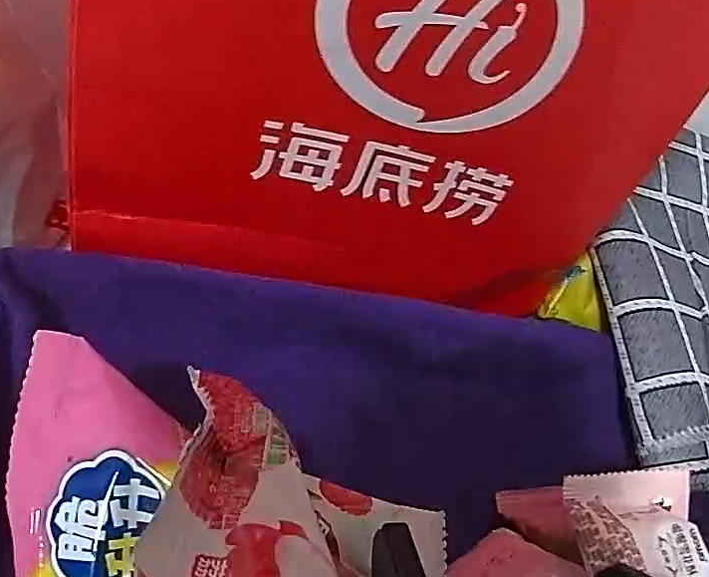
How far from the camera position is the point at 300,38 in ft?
0.575

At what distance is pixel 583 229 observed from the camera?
0.258 m

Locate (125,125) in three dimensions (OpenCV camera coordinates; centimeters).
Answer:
(-7.5, -5.7, 19.1)

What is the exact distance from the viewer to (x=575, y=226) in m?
0.255

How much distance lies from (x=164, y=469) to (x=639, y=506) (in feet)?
0.510

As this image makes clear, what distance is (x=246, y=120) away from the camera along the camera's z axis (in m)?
0.197

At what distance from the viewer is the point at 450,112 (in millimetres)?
202

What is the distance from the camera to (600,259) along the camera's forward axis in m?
0.297

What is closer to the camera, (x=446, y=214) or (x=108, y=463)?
(x=108, y=463)

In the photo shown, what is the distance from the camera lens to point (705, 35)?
7.17 inches

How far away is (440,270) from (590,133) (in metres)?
0.089

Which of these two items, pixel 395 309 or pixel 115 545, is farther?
pixel 395 309

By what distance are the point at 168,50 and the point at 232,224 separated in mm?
80

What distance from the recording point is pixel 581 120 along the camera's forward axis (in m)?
0.209

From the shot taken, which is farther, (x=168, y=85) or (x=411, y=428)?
(x=411, y=428)

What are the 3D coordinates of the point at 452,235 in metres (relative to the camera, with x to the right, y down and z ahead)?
(0.040, -0.022, 0.249)

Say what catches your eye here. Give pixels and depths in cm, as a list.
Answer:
- pink-and-yellow chip bag [85, 490]: 14.0 cm
- red Haidilao paper bag [393, 12]: 17.1 cm

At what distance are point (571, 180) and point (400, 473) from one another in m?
0.137
